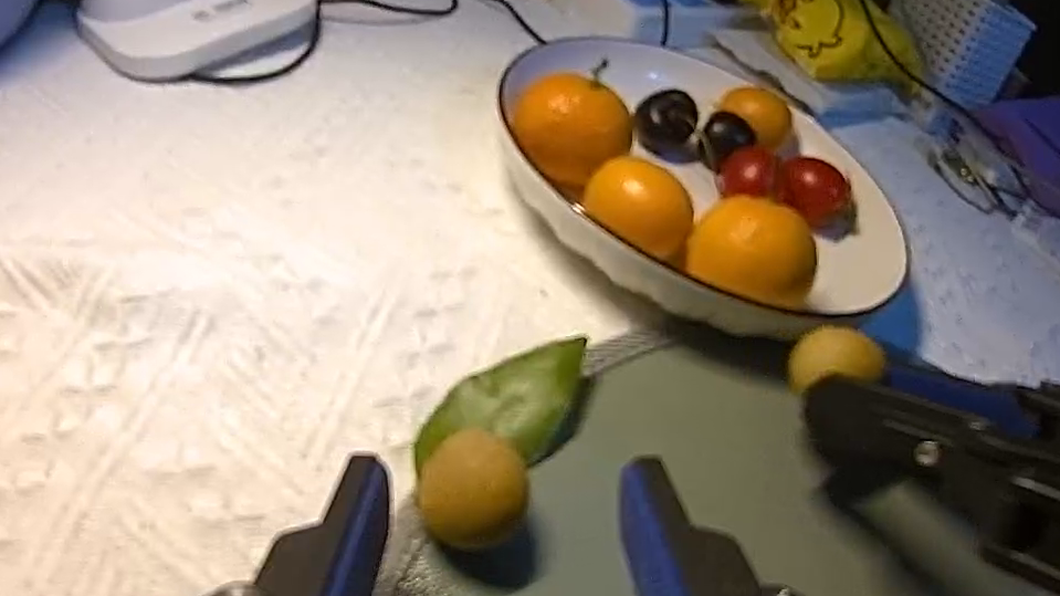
Question: If this camera image were flipped horizontally twice, which side of the larger tan fruit at <833, 358> would the smaller tan fruit at <475, 488> be on: right or left?
Answer: Left.

Question: In a pixel editor, which arrow, left or right, would you hold to drag a marker placed on the larger tan fruit at <833, 358> over to the green leaf?
Answer: Left.

